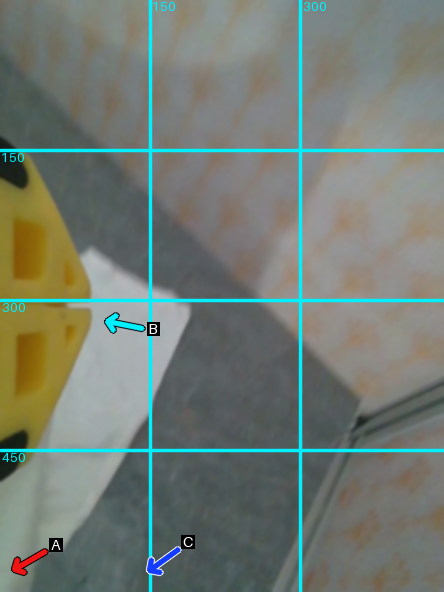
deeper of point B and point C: point B
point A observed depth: 34 cm
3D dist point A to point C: 13 cm
